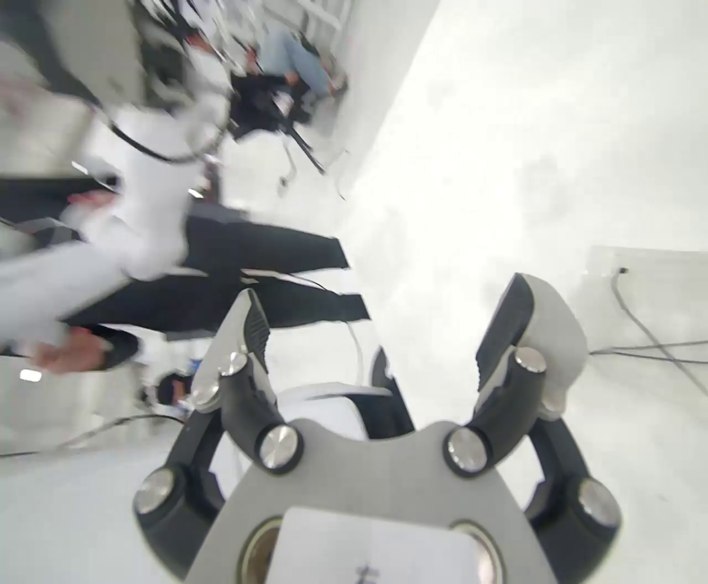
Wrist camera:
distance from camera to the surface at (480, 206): 0.290 m.
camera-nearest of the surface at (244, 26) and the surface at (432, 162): The surface at (432, 162).
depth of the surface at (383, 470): 0.054 m.
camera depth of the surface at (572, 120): 0.221 m.
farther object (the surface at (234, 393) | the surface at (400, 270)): The surface at (400, 270).
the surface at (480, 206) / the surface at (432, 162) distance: 0.110 m.
